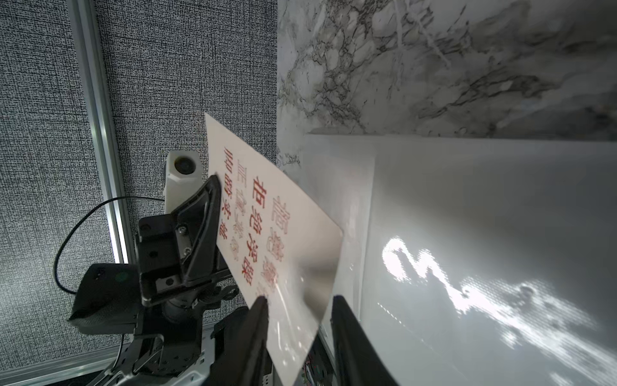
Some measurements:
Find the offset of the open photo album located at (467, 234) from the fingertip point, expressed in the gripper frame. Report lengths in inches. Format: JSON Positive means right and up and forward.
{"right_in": 3.4, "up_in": 0.7, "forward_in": 1.1}
